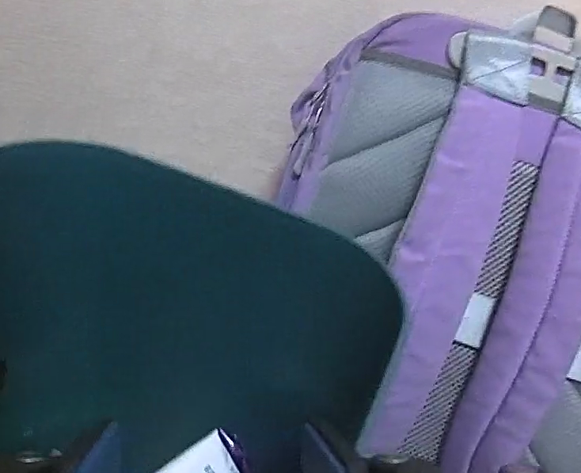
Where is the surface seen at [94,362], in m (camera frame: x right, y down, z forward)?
(-0.121, 0.077, 0.346)

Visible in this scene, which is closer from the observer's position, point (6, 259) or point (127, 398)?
point (6, 259)

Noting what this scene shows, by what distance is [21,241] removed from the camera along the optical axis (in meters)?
0.303

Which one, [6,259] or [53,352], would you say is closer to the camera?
[6,259]

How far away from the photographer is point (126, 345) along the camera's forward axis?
1.112ft

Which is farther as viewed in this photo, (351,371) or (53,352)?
(53,352)

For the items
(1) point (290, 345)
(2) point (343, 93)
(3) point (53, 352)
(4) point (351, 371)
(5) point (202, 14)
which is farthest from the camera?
(5) point (202, 14)

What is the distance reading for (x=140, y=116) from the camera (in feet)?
1.909

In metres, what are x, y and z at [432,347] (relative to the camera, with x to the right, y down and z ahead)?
(0.095, 0.071, 0.378)

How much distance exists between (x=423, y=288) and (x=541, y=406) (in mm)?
113

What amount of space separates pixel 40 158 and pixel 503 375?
31.8 centimetres

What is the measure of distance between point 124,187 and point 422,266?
0.186 metres

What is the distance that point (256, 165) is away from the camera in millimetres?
578

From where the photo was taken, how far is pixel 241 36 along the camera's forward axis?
52.3 centimetres

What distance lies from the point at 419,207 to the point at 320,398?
0.140 m

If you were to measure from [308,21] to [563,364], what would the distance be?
351 millimetres

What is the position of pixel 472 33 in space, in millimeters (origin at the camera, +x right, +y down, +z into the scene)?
(135, -148, 398)

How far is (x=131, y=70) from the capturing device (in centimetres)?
56.1

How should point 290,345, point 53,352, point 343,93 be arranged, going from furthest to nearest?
point 343,93, point 53,352, point 290,345

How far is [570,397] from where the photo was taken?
1.250 ft

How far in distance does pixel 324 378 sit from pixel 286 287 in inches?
1.92

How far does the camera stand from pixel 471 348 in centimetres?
40.0

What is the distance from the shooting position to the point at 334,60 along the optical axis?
1.451 ft
